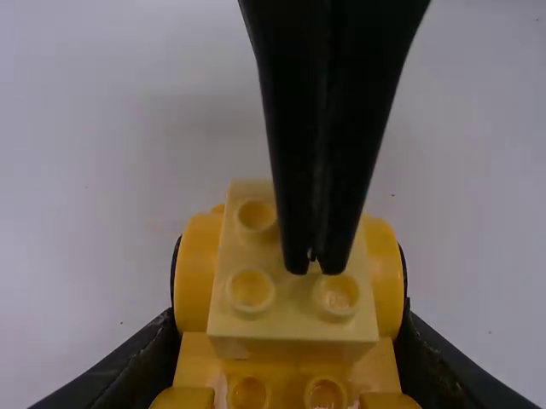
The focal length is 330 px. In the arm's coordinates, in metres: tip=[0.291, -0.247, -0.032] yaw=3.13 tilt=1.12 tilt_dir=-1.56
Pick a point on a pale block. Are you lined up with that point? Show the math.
Pale block: pixel (295, 325)
Where the gripper would land if it went straight down: (282, 328)
Offset right in the picture ≈ 0.003 m
Offset up in the picture ≈ -0.009 m
Picture right, in the arm's axes = (cos(yaw), sin(yaw)) = (cos(3.13), sin(3.13)) = (-1.000, 0.012)
Picture up, in the arm's axes = (-sin(yaw), cos(yaw)) = (-0.012, -1.000)
Move = offset right · picture right + offset up · picture up = 0.003 · (-1.000, 0.012) + (-0.009) · (-0.012, -1.000) = (-0.003, 0.009) m
Target = tip + move = (0.291, -0.247) + (-0.003, 0.009) = (0.288, -0.238) m
Length of the move = √((-0.003)² + 0.009²) = 0.009 m
Lined up (within 0.02 m)? 0.009 < 0.02, so yes
